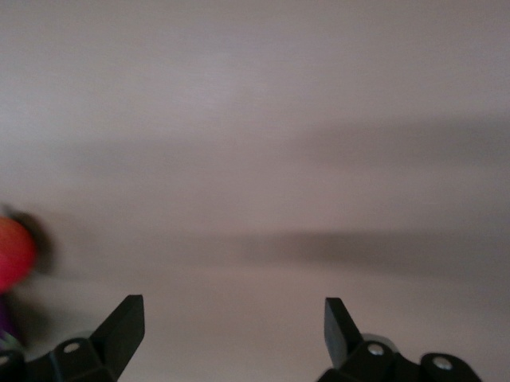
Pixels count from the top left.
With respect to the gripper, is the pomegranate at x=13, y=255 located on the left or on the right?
left

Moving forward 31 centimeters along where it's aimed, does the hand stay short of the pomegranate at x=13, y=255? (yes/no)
no

